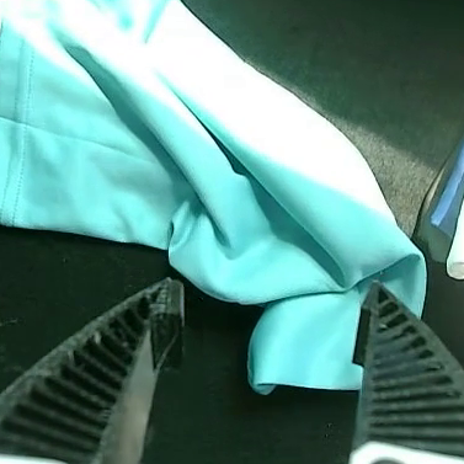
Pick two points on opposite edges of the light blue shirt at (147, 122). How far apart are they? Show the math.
True size: about 14.6 cm
Endpoints: (55, 230), (220, 39)
Apparent size = sqrt((220 - 55)^2 + (230 - 39)^2) = 252 px
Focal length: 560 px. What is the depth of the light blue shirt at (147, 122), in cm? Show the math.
Distance = focal length * true size / apparent size = 560 * 14.6 / 252 = 32.4 cm
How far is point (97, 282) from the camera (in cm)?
31.5
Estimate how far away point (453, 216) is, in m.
0.298
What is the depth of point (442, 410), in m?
0.090
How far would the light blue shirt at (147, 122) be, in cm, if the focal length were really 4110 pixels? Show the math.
Distance = focal length * true size / apparent size = 4110 * 14.6 / 252 = 238.1 cm
